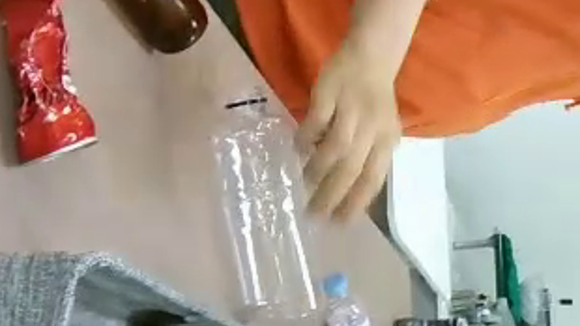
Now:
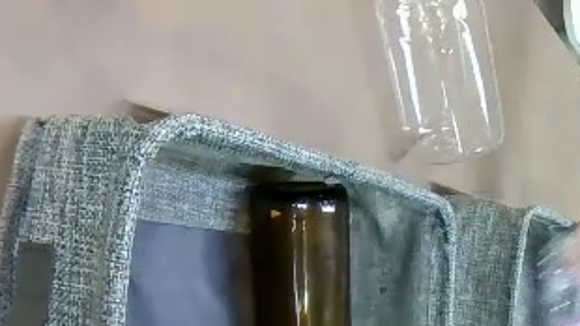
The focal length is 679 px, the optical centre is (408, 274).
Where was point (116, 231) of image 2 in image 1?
[55, 324]
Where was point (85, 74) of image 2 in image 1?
[20, 228]
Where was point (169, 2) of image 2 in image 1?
[77, 185]
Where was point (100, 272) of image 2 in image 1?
out of view
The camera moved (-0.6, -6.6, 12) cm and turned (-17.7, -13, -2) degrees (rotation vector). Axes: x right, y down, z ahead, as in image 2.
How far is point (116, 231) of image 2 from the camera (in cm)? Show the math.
Match in image 1: (55, 324)
Lens distortion: too large to triangulate
Depth: about 20.2 cm
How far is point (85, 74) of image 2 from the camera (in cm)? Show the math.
Match in image 1: (20, 228)
Lens distortion: too large to triangulate
Depth: about 27.2 cm
